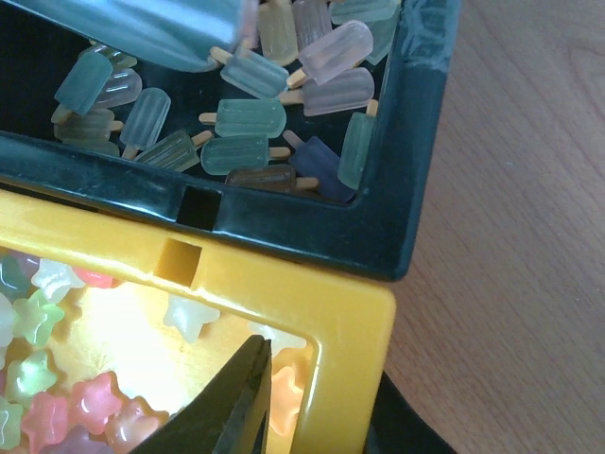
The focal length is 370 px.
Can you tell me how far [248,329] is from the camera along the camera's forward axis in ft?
0.421

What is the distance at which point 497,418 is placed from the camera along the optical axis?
0.117 m

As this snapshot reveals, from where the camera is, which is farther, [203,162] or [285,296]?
[203,162]

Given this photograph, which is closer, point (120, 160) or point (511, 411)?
point (120, 160)

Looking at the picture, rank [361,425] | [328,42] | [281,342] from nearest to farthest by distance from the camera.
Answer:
1. [361,425]
2. [281,342]
3. [328,42]

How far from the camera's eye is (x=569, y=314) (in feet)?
0.386

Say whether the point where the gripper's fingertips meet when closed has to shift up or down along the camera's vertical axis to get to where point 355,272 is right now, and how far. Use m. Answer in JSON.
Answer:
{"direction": "up", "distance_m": 0.026}

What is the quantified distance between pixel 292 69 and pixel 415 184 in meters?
0.091

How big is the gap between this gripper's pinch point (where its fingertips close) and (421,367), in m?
0.049

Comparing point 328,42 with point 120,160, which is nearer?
point 120,160

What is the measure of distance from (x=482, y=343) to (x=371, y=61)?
10.5 centimetres

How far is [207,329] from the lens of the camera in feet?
0.429

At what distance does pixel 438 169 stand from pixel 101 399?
0.147 metres

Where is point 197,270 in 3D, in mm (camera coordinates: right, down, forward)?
(-20, 8, 70)

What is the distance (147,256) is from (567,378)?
0.128 metres

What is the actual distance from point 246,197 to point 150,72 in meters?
0.115

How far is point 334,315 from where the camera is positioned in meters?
0.066

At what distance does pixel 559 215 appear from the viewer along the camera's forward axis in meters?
0.123

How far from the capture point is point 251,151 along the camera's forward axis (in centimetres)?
13.8

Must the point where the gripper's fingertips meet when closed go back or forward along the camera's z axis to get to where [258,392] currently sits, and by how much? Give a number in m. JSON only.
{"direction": "back", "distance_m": 0.019}

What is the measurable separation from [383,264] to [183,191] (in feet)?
0.128

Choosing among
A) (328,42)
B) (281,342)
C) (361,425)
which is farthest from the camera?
(328,42)

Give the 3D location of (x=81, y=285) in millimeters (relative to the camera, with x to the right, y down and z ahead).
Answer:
(-82, 22, 136)

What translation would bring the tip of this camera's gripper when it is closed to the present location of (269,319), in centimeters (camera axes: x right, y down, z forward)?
(-0.7, -1.7, -2.8)

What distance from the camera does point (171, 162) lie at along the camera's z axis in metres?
0.144

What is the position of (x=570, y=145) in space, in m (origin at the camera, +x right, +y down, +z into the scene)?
(0.092, -0.028, 0.126)

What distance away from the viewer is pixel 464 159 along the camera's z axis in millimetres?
132
